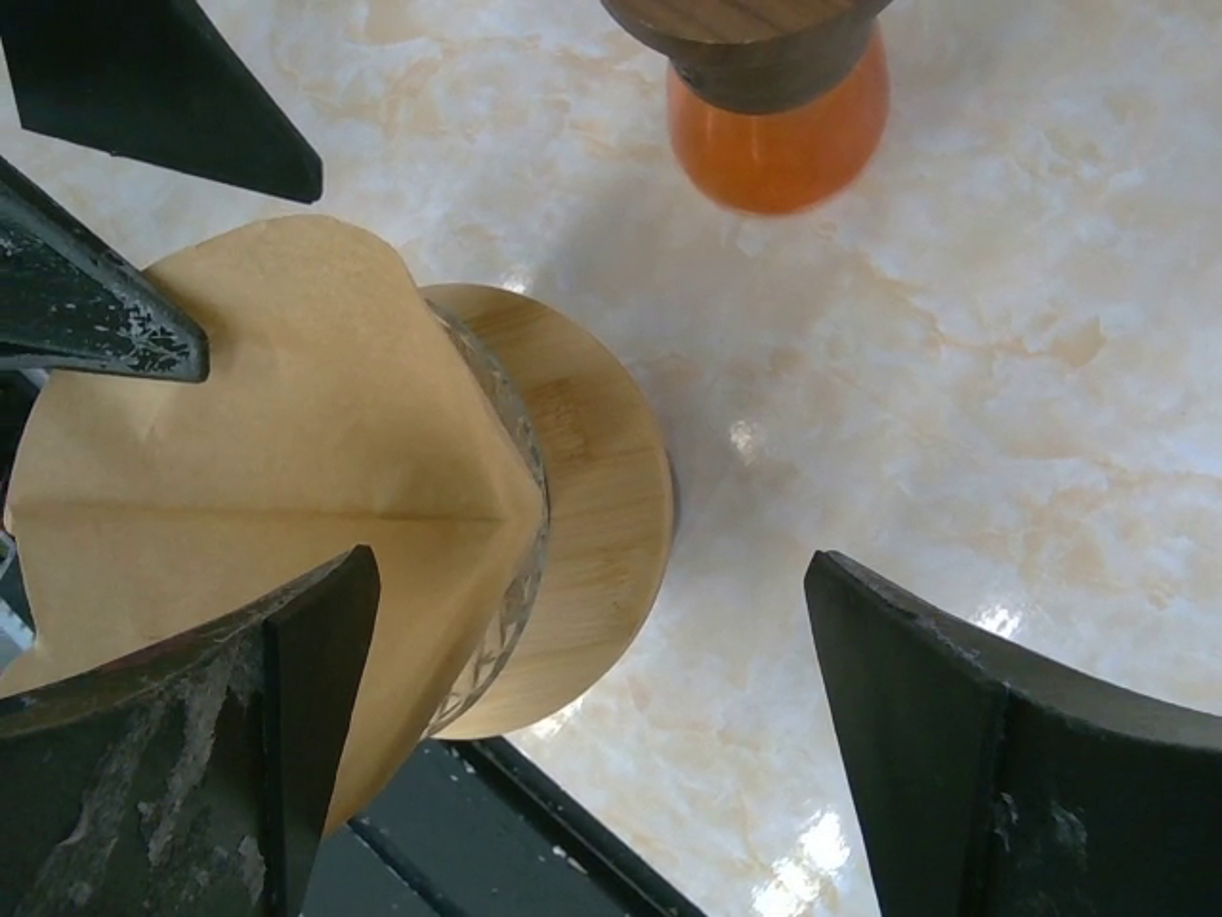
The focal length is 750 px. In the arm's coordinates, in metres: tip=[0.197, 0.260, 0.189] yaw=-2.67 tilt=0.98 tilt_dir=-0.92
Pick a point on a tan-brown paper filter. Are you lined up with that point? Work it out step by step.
Tan-brown paper filter: pixel (167, 501)
Where the gripper would land if lowered vertically: (632, 559)
Error right in the image ≈ -0.088 m
Error up in the image ≈ 0.012 m
Image right, in the arm's axes = (cos(yaw), sin(yaw)) = (cos(-2.67), sin(-2.67)) = (-0.891, -0.454)
Image up, in the arm's axes = (-sin(yaw), cos(yaw)) = (0.454, -0.891)
Move = error right × image right + error up × image up = -0.088 × (-0.891, -0.454) + 0.012 × (0.454, -0.891) = (0.084, 0.029) m
New position = tip + move = (0.197, 0.260) + (0.084, 0.029) = (0.281, 0.289) m
Distance to move = √(0.084² + 0.029²) = 0.089 m
Lined up (within 0.02 m)? 0.089 ≥ 0.02, so no
